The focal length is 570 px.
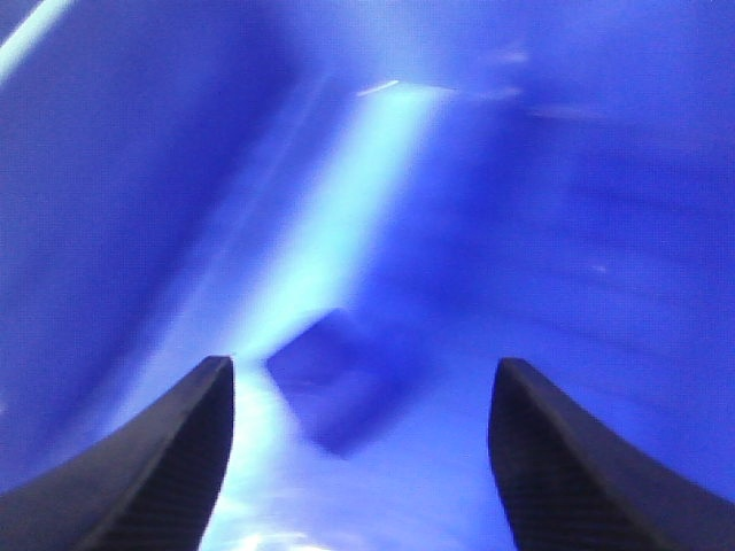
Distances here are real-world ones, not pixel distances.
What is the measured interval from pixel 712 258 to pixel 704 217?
0.028 m

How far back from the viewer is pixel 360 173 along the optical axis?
0.409 metres

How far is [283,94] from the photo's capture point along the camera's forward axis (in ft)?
1.484

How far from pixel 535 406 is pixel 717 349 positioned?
0.258 m

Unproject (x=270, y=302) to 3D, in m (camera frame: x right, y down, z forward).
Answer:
(-0.063, 0.030, 0.369)

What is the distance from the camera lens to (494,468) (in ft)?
0.383

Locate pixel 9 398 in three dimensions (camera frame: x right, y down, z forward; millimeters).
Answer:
(-190, 76, 304)

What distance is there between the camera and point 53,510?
6.5cm

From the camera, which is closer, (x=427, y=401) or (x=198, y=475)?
(x=198, y=475)

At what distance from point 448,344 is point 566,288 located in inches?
3.05

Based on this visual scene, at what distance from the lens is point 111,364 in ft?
1.192

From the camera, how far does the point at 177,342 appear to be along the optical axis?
14.41 inches

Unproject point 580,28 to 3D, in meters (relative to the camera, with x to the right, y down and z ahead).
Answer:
(0.123, -0.133, 0.331)

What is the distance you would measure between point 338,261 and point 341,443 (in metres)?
0.118

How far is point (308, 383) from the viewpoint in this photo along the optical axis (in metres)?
0.265

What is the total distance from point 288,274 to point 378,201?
80mm

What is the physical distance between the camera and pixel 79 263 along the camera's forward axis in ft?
1.061

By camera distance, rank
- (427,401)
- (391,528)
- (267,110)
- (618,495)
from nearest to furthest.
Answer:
(618,495)
(391,528)
(427,401)
(267,110)

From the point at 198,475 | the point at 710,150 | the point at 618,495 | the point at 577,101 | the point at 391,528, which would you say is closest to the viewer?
the point at 618,495

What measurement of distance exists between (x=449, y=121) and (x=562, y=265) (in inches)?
5.48

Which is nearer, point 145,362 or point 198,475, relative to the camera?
point 198,475

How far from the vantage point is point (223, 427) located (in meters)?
0.113
